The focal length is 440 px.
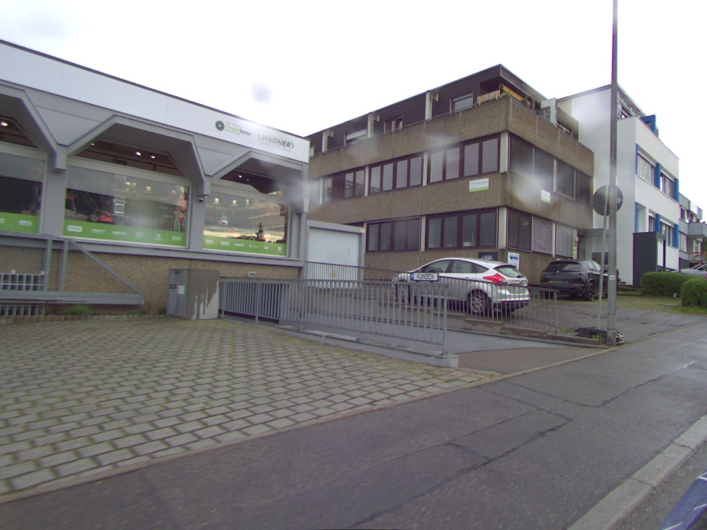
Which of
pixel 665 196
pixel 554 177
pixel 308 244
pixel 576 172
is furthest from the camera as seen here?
pixel 665 196

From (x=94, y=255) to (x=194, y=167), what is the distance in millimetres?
3486

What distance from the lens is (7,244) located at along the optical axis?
10.3 metres

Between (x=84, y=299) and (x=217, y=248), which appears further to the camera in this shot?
(x=217, y=248)

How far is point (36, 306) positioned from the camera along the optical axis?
1066cm

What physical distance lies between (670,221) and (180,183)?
32.1 m

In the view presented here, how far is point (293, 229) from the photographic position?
51.3 ft

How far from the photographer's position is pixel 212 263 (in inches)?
536

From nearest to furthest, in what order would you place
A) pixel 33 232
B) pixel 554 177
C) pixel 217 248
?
pixel 33 232 → pixel 217 248 → pixel 554 177

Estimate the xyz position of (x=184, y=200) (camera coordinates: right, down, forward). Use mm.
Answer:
(-5376, -1959, 13994)

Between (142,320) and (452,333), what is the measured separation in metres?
7.44

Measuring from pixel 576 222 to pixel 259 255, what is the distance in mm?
17887

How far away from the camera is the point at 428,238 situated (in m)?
22.0

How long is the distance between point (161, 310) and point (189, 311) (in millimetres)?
1813

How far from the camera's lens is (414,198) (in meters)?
22.6

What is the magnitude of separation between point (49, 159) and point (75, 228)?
1.70m

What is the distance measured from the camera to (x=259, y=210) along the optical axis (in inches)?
703

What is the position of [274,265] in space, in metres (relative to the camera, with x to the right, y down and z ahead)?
(-2.71, 0.02, 15.14)

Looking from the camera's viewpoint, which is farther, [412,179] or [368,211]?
[412,179]

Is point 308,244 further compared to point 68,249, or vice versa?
point 308,244

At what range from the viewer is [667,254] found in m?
24.7

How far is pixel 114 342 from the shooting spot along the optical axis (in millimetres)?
7728

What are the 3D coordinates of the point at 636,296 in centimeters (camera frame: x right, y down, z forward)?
(1234, 133, 1896)
